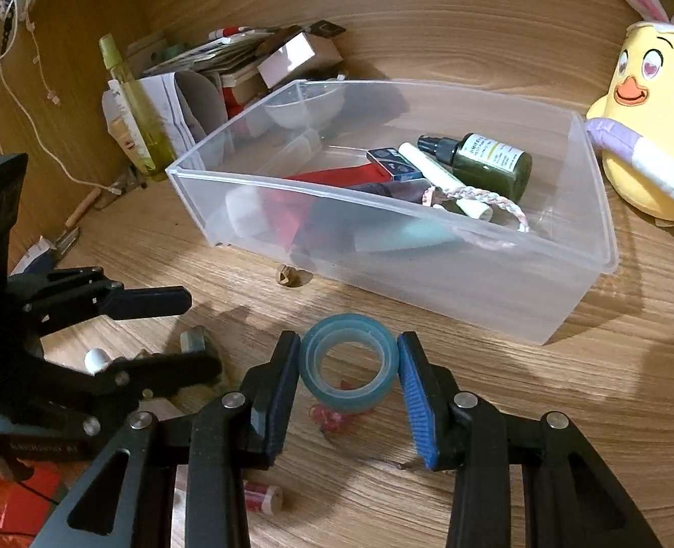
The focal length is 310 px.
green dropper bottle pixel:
491,166
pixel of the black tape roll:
Black tape roll not found
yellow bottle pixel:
136,115
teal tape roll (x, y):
349,365
